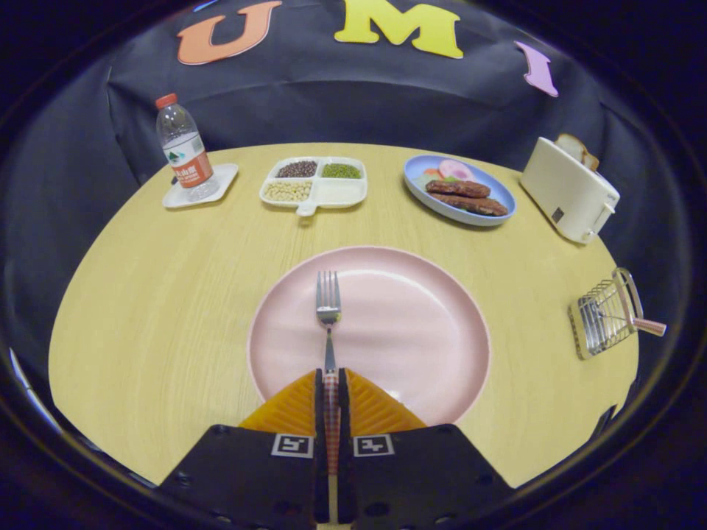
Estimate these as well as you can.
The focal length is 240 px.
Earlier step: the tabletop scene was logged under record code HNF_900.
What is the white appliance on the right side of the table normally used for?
It is used for toasting slices of bread.
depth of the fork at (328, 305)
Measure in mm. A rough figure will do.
209 mm
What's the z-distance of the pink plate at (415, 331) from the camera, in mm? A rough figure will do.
207 mm
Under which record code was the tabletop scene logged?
HNF_900
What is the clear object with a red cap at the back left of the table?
A plastic water bottle
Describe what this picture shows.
A gripper reaches over a wooden-topped table set with dishes of food, a bottle, a small appliance and a wire basket, with colourful letters on a dark cloth behind.
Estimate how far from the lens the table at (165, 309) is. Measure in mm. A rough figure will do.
195 mm
